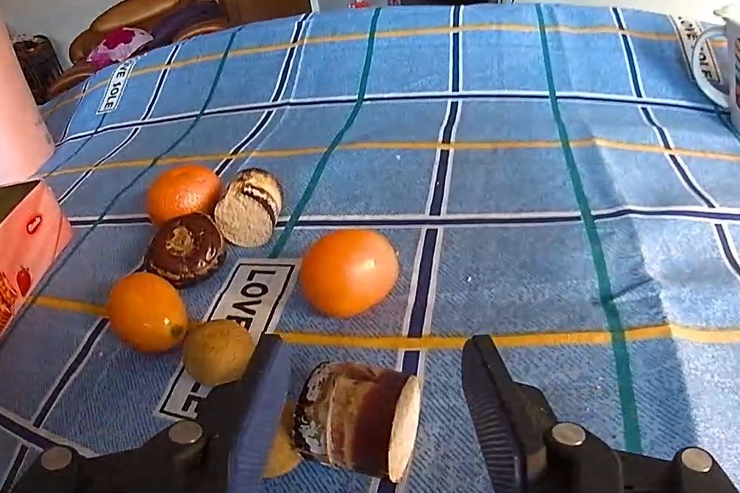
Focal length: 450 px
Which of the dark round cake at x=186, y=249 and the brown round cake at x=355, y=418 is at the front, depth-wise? the brown round cake
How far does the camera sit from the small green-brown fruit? 15.6 cm
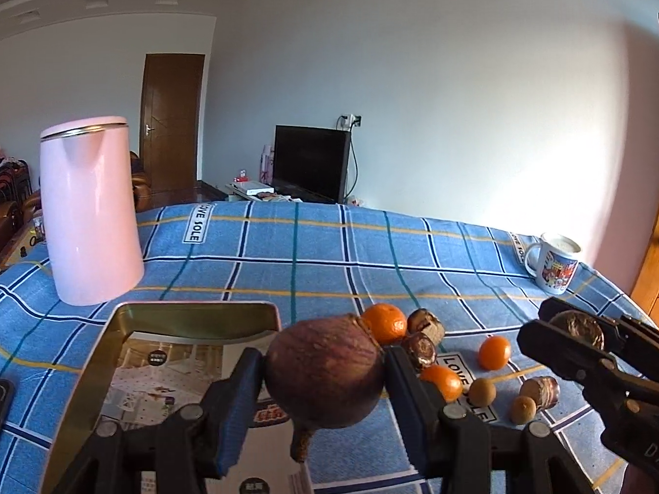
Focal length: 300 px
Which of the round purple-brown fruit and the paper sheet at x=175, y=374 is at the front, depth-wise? the round purple-brown fruit
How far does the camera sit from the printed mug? 43.4 cm
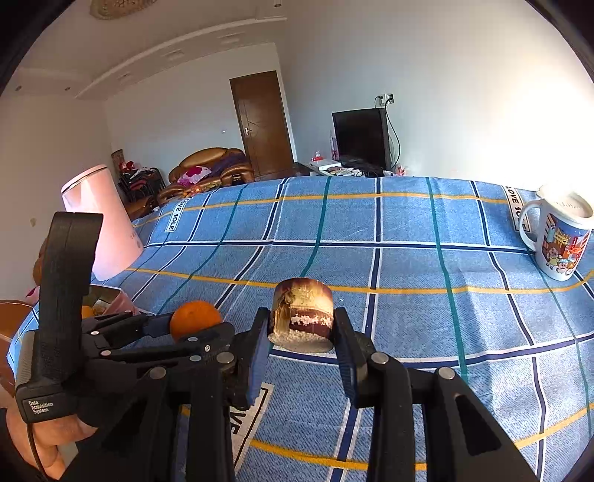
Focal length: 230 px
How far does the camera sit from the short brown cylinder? 10.2 cm
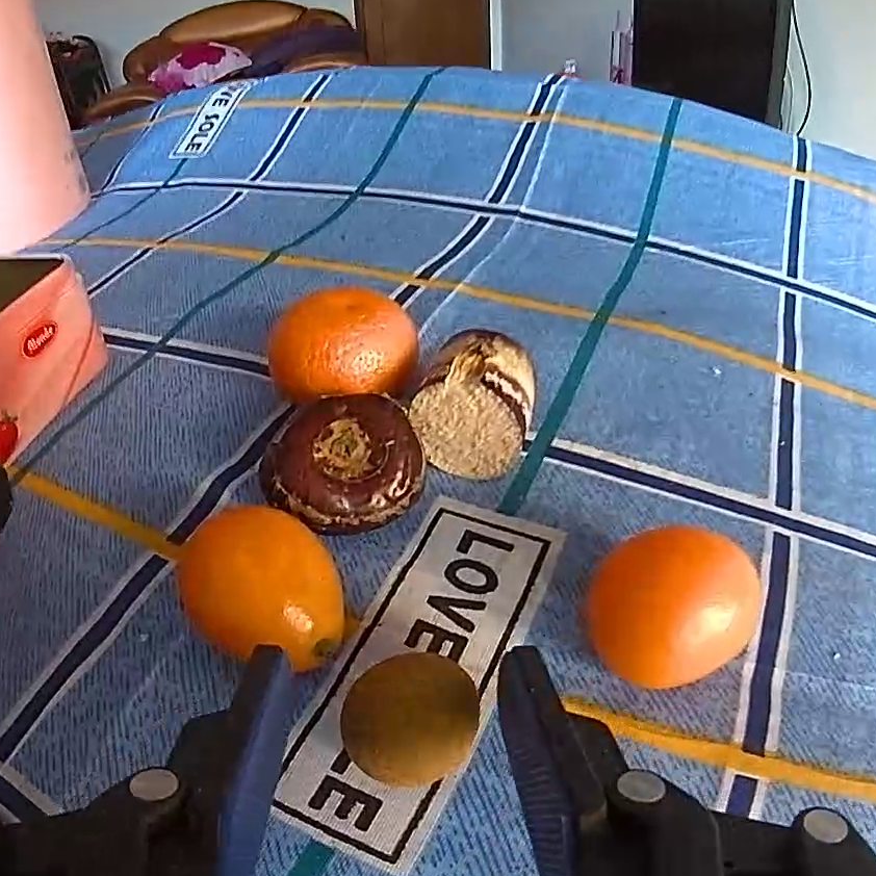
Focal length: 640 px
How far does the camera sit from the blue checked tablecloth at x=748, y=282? 25.4 cm
